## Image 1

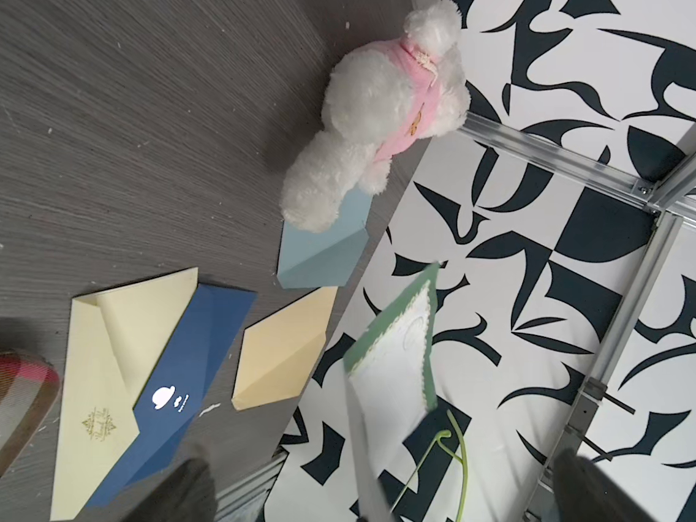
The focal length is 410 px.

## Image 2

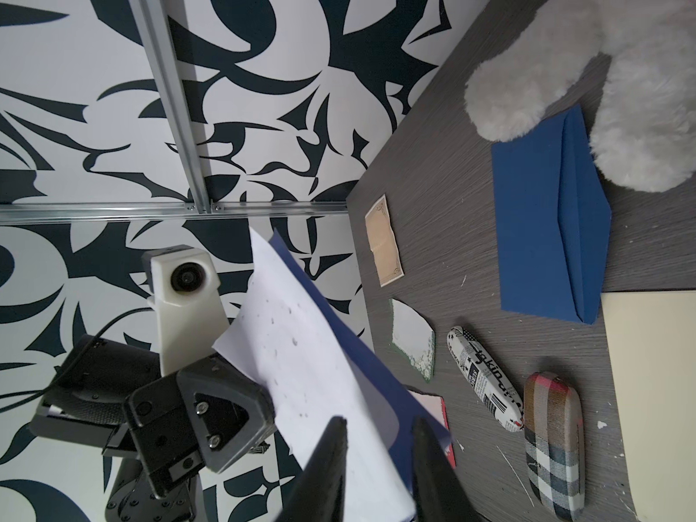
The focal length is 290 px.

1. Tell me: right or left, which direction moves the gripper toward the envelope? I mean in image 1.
left
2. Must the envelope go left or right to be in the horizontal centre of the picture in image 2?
left
